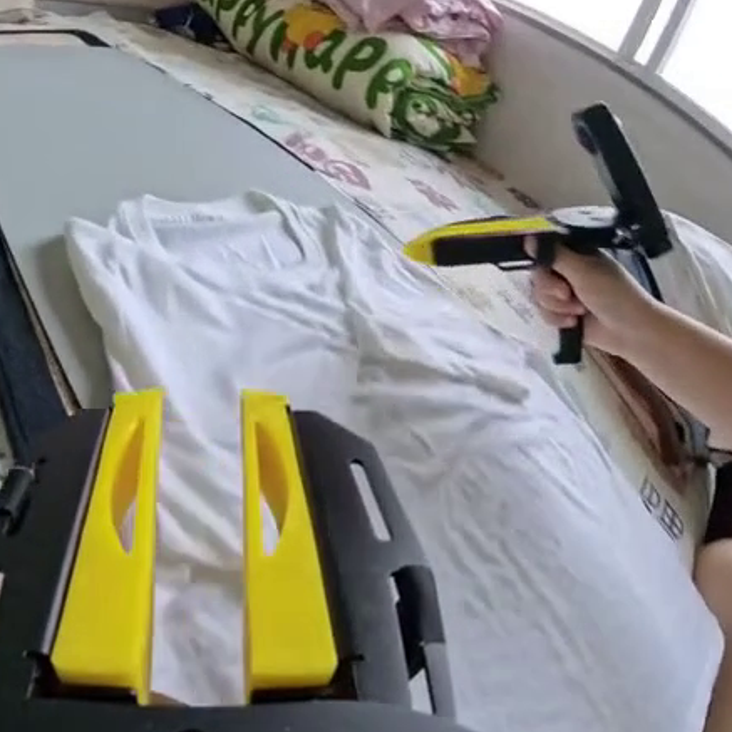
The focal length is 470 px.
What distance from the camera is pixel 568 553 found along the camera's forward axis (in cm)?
43.0

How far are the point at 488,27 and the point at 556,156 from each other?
53.5 centimetres

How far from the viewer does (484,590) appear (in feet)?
1.140

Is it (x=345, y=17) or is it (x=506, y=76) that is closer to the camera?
(x=345, y=17)

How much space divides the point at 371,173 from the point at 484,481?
0.791 m

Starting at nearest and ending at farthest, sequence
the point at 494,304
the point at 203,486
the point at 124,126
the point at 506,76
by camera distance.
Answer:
1. the point at 203,486
2. the point at 124,126
3. the point at 494,304
4. the point at 506,76

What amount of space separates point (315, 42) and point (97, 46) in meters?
0.706

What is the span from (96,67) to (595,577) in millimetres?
1249

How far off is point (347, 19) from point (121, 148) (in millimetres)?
1176

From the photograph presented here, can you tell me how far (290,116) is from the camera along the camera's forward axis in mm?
1141

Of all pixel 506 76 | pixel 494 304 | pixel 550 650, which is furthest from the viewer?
pixel 506 76

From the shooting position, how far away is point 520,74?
167.5 centimetres

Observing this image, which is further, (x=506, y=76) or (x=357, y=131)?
(x=506, y=76)

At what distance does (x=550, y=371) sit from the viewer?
729 mm

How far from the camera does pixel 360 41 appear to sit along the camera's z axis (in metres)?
1.331

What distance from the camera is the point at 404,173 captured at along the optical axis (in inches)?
46.33

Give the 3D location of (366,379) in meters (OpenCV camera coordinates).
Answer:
(0.001, 0.012, 0.449)

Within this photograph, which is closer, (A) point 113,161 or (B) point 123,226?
(B) point 123,226

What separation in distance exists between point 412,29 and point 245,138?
0.982 m

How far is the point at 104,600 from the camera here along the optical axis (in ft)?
0.194

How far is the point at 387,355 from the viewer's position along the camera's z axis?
1.617 ft

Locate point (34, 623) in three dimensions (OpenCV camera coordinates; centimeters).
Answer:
(-4.6, 3.9, 5.1)

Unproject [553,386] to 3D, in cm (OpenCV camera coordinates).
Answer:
(28.2, 2.7, 70.0)
